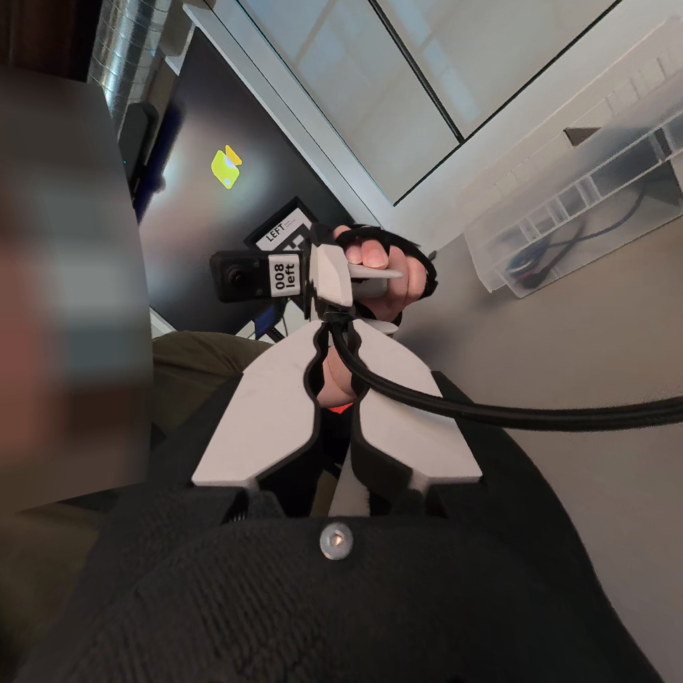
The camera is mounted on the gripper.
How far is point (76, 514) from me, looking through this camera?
The camera is 0.27 m from point (76, 514).

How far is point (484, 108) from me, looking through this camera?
The camera is 2.15 m from point (484, 108).

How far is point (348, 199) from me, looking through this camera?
The camera is 2.64 m from point (348, 199).

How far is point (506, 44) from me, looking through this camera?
The camera is 1.95 m from point (506, 44).

